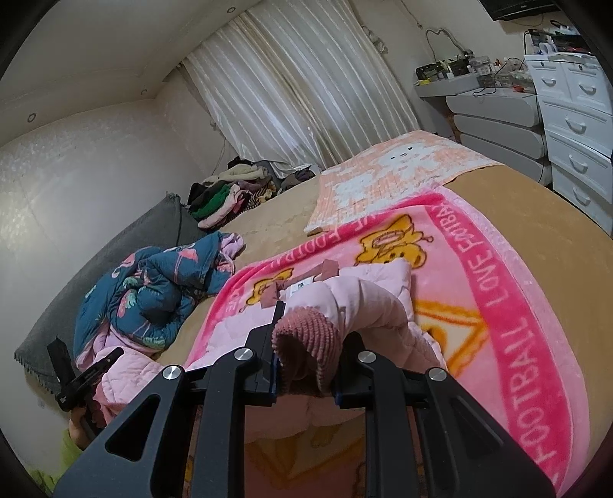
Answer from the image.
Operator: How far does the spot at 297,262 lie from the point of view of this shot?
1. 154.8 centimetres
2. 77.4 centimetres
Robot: 2
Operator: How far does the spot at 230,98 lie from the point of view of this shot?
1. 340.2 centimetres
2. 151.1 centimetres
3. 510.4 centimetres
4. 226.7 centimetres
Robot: 4
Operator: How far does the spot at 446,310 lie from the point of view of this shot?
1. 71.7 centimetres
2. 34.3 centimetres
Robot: 2
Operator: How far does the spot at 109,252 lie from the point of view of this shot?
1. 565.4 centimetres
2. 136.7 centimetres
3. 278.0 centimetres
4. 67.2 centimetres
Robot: 2
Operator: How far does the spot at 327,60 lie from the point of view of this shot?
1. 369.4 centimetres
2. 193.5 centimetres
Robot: 2
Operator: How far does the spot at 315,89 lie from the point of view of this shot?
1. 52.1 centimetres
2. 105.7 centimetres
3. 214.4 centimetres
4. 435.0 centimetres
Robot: 3
